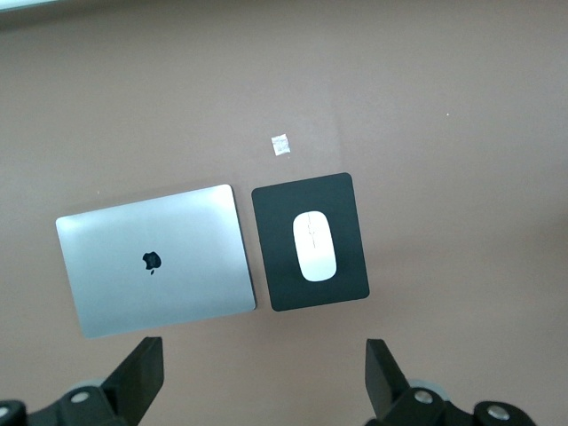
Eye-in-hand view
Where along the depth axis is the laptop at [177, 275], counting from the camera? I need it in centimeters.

Close to 56.4cm.

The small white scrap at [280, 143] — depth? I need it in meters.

That's 0.545m.

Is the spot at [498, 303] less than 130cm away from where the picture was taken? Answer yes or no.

Yes

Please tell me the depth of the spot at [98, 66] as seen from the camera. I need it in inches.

Depth: 21.7in.

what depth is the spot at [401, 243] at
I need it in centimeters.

The spot at [401, 243] sits about 54.8cm away.

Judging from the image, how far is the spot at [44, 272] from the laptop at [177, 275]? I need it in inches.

It comes to 9.4in.

